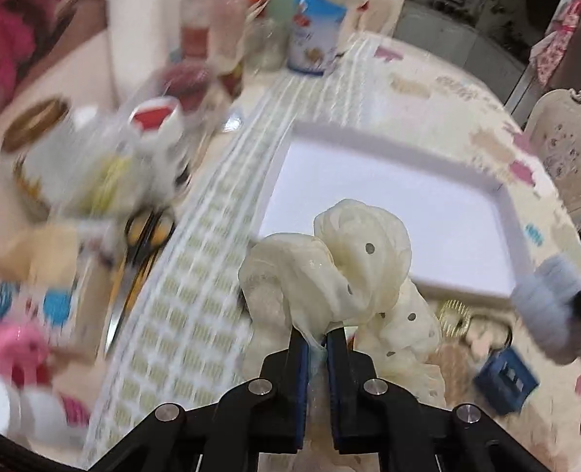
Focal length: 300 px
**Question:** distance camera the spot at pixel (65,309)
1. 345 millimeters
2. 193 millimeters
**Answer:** 2

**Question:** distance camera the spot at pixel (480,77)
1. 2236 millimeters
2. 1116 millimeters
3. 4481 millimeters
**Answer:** 1

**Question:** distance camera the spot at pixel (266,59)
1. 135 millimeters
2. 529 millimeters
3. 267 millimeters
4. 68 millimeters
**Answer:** 2

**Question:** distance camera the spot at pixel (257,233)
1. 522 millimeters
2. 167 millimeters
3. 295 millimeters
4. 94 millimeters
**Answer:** 3

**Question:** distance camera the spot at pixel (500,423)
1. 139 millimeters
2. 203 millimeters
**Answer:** 2

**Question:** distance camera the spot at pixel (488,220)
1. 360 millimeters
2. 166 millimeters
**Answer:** 1

